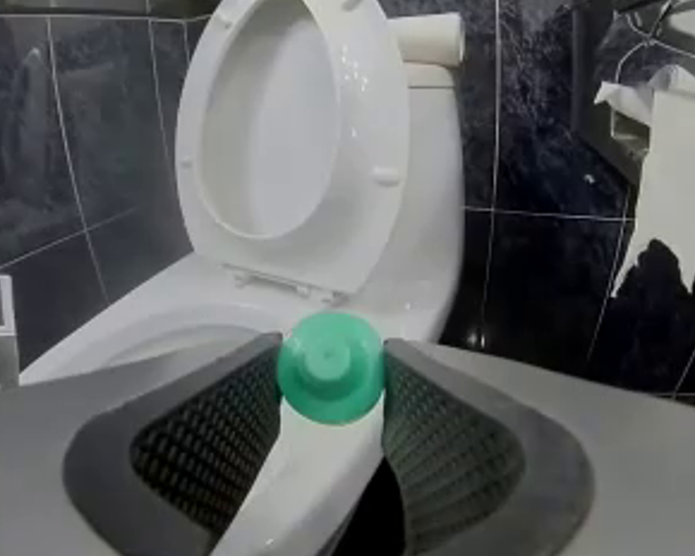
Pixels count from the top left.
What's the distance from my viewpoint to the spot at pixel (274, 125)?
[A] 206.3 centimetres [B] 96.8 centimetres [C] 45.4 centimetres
C
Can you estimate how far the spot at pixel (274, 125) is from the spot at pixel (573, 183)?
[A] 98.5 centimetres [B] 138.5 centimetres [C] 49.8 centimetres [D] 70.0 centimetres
C
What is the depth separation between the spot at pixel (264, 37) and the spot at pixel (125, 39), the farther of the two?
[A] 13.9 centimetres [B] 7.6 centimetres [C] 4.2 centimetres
A
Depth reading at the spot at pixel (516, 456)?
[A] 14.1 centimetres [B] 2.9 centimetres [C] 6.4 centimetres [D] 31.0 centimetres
C
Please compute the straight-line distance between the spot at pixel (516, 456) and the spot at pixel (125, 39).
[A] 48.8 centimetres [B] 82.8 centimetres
B
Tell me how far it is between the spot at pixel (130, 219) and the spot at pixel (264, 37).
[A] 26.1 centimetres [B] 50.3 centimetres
B
